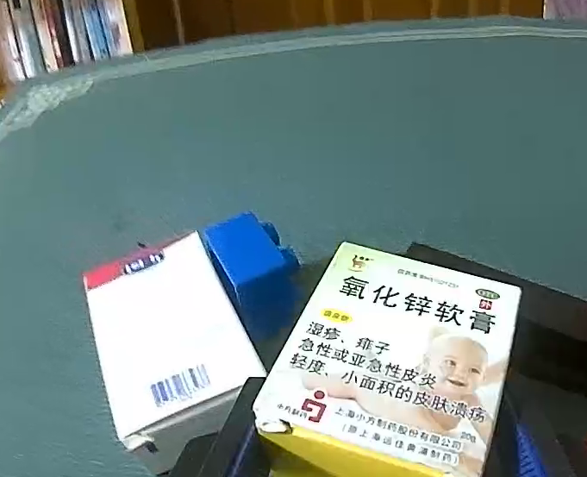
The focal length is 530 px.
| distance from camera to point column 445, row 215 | 0.227 metres. |
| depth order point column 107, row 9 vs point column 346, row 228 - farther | Point column 107, row 9. |
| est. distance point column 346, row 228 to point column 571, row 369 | 0.115 metres. |
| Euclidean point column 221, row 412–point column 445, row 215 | 0.135 metres. |
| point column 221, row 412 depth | 0.144 metres. |
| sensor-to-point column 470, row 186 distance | 0.241 metres. |
